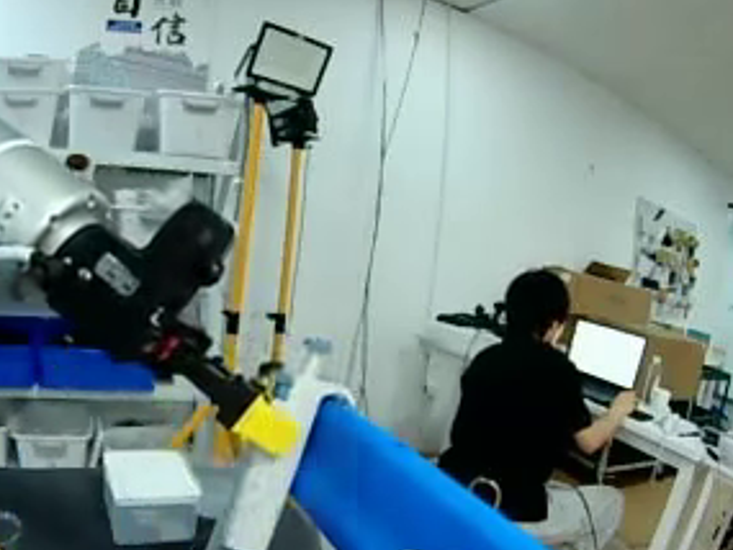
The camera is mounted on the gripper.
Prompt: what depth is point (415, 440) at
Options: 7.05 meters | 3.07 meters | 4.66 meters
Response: 3.07 meters

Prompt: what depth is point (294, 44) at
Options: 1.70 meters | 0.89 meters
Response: 1.70 meters

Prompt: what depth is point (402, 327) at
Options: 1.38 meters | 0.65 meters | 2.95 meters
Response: 2.95 meters

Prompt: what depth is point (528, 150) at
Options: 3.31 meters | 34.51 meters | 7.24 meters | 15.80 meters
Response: 3.31 meters

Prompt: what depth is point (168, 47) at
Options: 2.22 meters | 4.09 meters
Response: 2.22 meters

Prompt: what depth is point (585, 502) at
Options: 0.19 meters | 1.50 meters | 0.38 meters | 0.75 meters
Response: 1.50 meters

